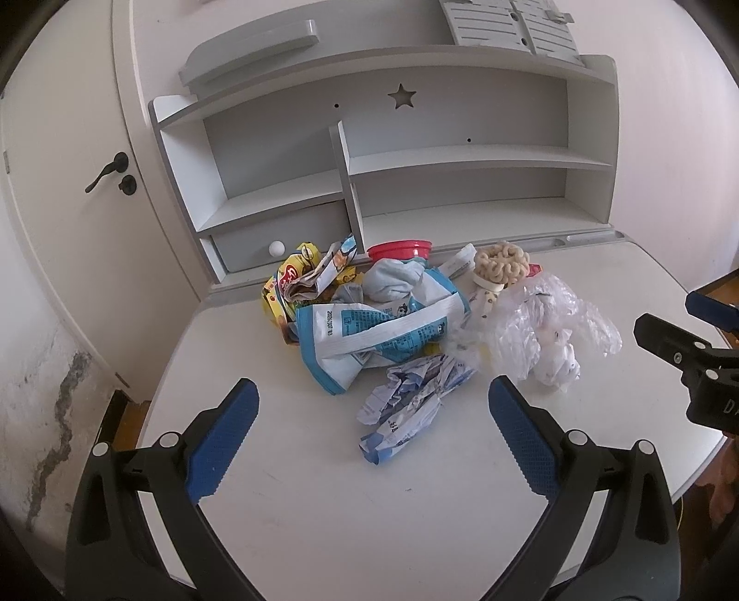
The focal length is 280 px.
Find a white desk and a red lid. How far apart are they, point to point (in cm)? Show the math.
White desk: at (324, 499), depth ~ 17.6 cm
Red lid: at (400, 250), depth ~ 33.4 cm
Difference across the image ~ 22.2 cm
Depth difference = 33.4 - 17.6 = 15.8 cm
Straight-line distance = sqrt(difference across the image**2 + depth difference**2) = sqrt(22.2**2 + 15.8**2) = 27.2 cm
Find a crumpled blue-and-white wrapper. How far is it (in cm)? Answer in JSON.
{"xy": [402, 411], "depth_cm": 20.6}
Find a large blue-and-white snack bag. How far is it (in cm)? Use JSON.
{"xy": [370, 333], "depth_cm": 22.7}
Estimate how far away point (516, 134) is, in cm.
43.5
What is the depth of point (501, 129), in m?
0.431
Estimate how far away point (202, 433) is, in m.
0.066
